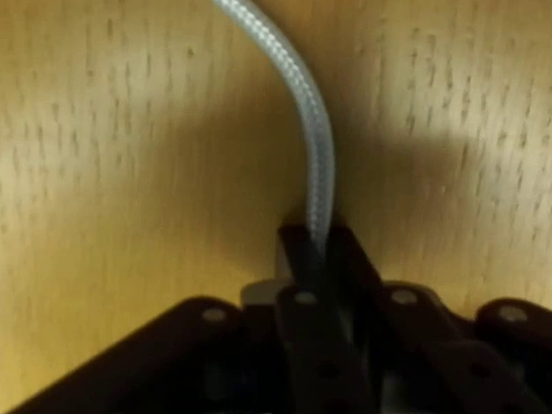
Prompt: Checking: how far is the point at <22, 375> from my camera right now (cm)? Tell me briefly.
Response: Around 18.6 centimeters.

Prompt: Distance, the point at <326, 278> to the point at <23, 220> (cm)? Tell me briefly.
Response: About 8.1 centimeters, straight-line.

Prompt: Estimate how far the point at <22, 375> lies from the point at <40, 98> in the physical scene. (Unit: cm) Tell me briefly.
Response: The distance is about 8.4 centimeters.

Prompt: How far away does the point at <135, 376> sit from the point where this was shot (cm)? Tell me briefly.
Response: About 10.1 centimeters from the camera.

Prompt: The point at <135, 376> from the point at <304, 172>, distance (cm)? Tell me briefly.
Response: My estimate is 8.0 centimeters.

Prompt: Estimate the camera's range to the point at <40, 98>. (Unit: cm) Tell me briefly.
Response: It's about 15.6 centimeters away.

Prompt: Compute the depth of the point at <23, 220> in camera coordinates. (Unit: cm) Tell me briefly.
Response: I'd estimate 16.8 centimeters.

